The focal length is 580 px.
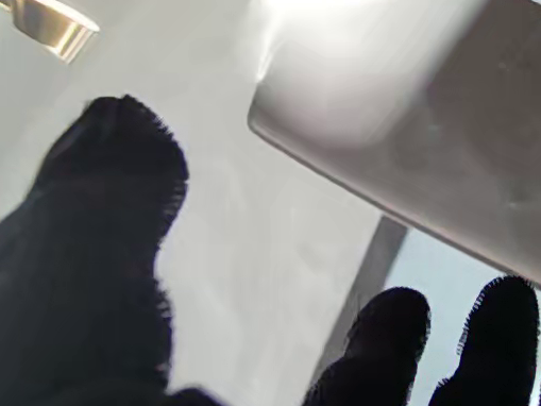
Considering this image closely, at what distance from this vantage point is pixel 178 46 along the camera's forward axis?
22.95 inches

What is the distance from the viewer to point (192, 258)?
50.9cm

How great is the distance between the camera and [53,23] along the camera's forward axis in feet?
2.708

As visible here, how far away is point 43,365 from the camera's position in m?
0.062

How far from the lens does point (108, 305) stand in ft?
0.217

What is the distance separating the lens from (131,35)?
2.173 ft

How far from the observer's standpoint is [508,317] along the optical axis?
0.382 ft

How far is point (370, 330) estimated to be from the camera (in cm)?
12.1

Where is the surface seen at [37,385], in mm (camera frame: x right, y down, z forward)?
(-20, 16, 61)

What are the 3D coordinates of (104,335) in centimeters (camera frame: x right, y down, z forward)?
(-1.5, 1.3, 6.4)

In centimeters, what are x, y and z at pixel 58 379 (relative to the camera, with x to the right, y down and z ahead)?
(-1.9, 1.6, 6.1)

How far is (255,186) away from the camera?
1.562ft
